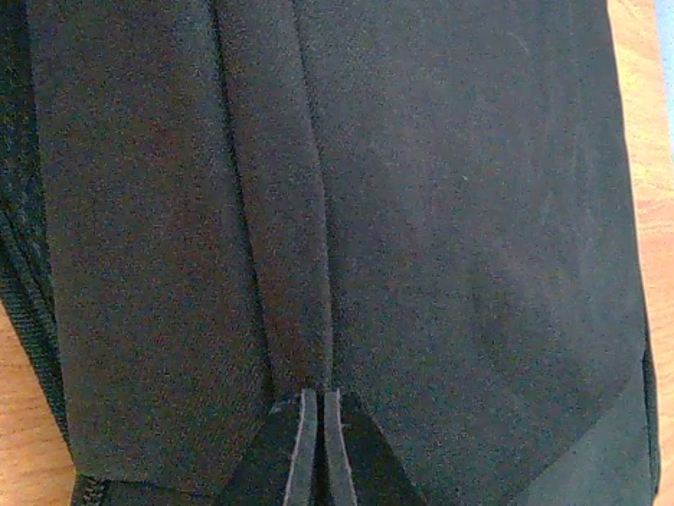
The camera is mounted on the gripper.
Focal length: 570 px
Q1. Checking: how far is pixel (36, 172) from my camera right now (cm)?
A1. Its depth is about 16.3 centimeters.

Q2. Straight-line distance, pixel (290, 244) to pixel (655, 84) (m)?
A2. 0.584 meters

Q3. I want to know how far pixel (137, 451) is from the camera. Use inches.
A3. Estimated at 4.9 inches.

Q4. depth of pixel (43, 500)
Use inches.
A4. 6.6 inches from the camera.

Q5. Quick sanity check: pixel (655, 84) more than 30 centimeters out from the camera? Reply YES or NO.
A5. YES.

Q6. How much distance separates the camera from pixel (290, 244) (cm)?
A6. Estimated at 11.4 centimeters.

